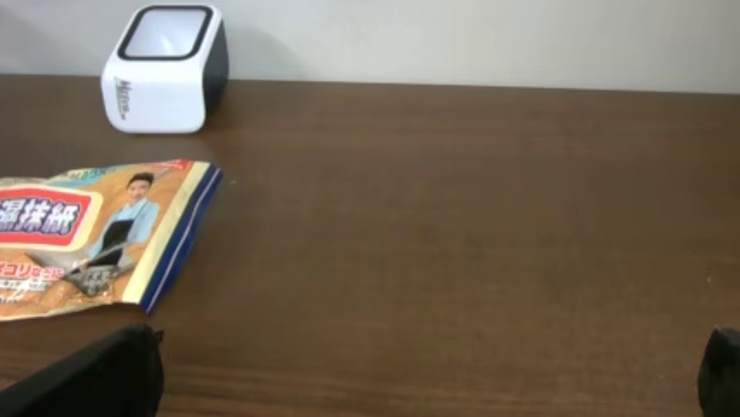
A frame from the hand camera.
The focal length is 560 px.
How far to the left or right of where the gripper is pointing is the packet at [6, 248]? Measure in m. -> It comes to 0.250 metres to the left.
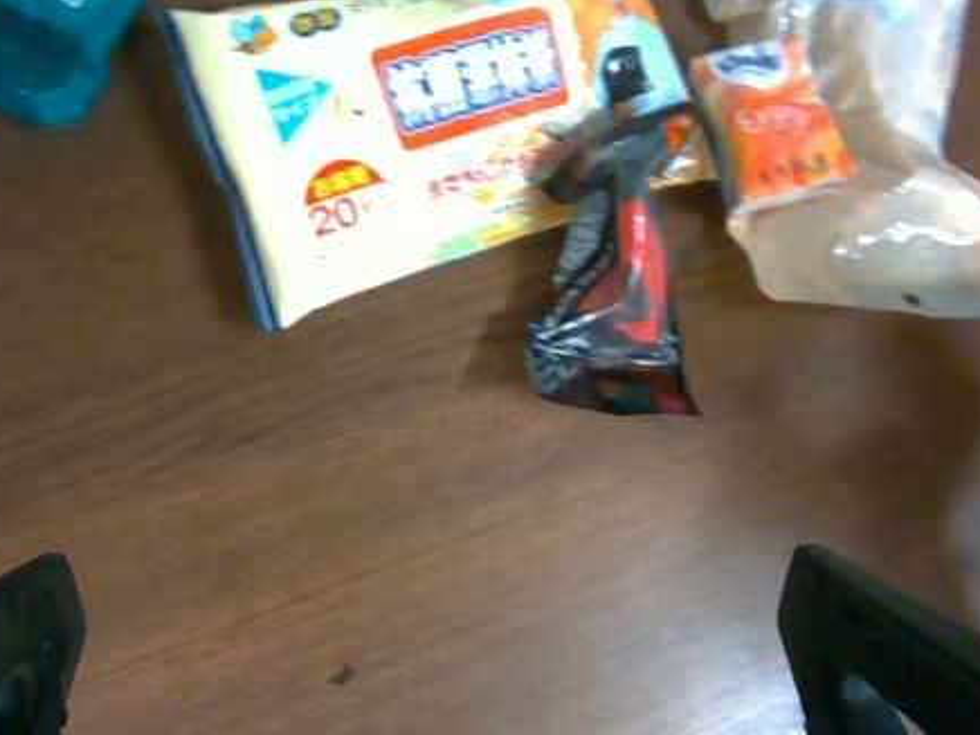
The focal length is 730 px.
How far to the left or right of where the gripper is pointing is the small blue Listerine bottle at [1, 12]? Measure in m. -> It comes to 0.165 metres to the left.
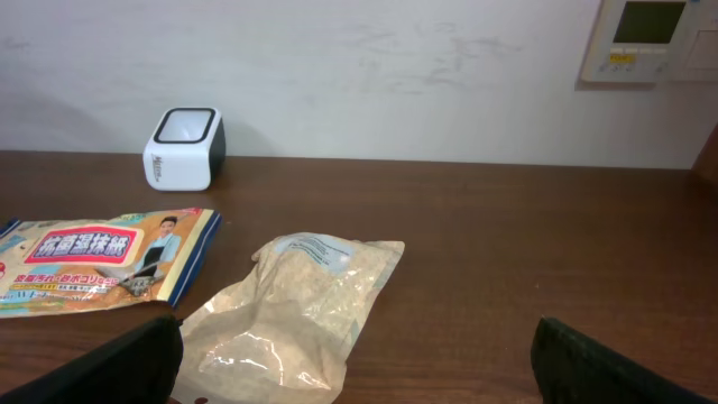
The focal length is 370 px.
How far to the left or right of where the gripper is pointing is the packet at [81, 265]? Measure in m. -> It comes to 0.250 metres to the left.
